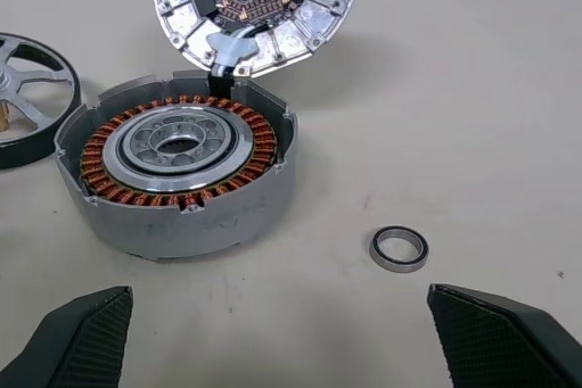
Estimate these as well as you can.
The real-world width of the small metal washer at x=401, y=266 is close to 0.021 m.
The distance between the lens and the small metal washer at x=401, y=266 is 0.154 m.
